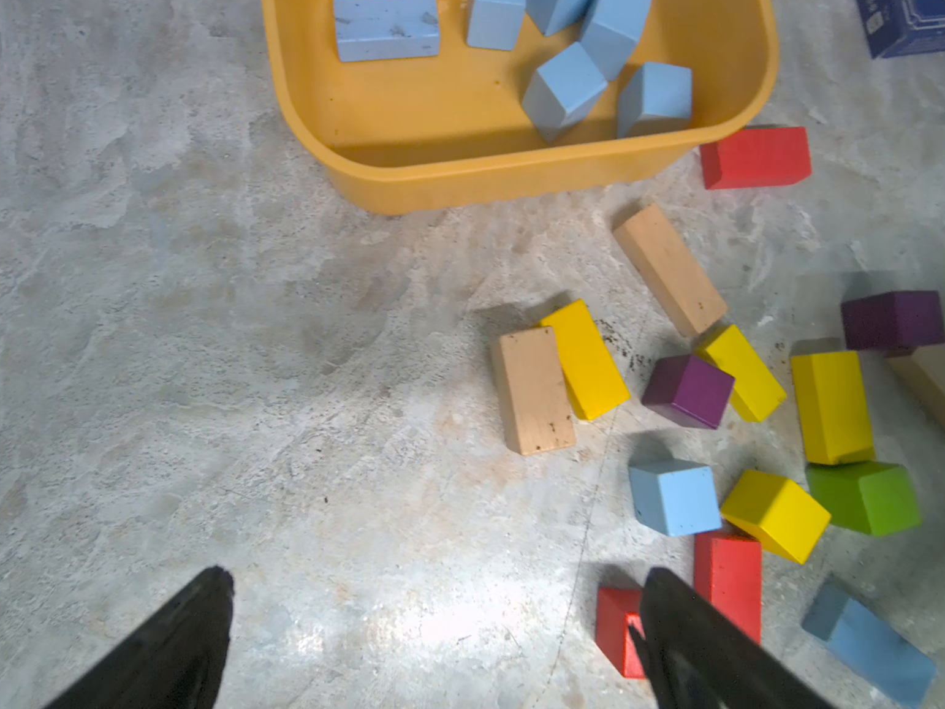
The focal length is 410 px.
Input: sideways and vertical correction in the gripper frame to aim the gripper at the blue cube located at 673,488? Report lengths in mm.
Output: right: 123 mm, then down: 69 mm
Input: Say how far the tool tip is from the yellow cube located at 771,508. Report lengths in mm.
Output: about 217 mm
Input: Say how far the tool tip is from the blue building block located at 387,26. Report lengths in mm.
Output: about 271 mm
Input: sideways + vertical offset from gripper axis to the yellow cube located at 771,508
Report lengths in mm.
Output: right: 177 mm, then down: 80 mm
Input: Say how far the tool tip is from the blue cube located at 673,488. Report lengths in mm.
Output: about 171 mm
